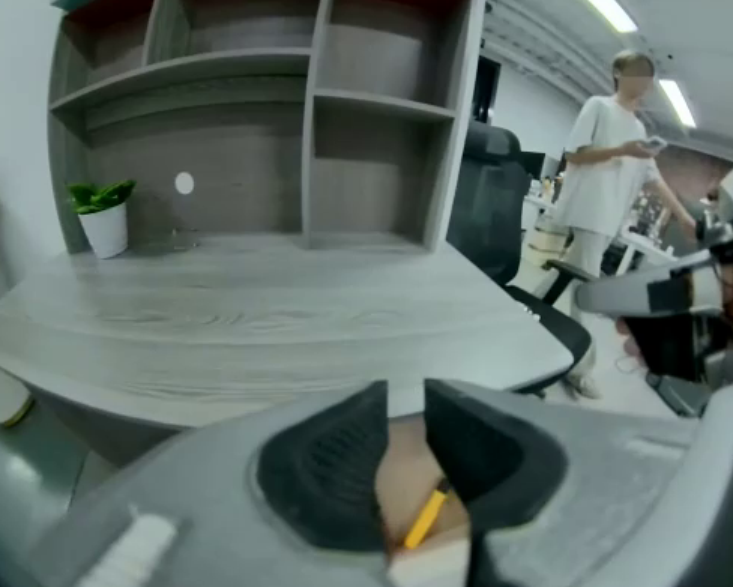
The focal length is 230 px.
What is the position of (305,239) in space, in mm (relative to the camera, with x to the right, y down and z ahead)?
(-113, -98, 408)

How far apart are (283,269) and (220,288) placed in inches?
3.87

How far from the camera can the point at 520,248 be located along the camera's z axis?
840 mm

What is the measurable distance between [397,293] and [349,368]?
0.471 ft

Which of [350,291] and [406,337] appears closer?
[406,337]

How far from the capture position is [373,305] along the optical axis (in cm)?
28.9

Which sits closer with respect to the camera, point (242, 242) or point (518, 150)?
point (242, 242)

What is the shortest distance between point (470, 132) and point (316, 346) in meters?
0.89

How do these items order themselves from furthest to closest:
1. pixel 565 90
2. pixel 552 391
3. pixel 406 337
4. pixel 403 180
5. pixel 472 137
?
pixel 565 90 → pixel 552 391 → pixel 472 137 → pixel 403 180 → pixel 406 337

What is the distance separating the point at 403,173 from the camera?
46.7 centimetres

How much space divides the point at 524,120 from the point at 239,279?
12.829 ft

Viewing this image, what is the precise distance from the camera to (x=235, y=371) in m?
0.19

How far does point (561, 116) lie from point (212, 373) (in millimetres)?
4627

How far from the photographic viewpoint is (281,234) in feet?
1.58

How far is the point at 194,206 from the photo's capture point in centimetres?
44.5

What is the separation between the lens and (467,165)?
0.72 meters

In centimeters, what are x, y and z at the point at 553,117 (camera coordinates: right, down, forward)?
(280.9, -266.8, 214.0)

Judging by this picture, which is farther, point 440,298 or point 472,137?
point 472,137

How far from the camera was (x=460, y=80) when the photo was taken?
0.28 m

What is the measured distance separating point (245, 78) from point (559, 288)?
46.77 inches

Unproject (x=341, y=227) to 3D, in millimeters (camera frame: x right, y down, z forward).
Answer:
(-60, -154, 518)

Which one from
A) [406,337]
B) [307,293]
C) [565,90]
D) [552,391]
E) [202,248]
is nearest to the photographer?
[406,337]

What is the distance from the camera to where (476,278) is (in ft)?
1.21
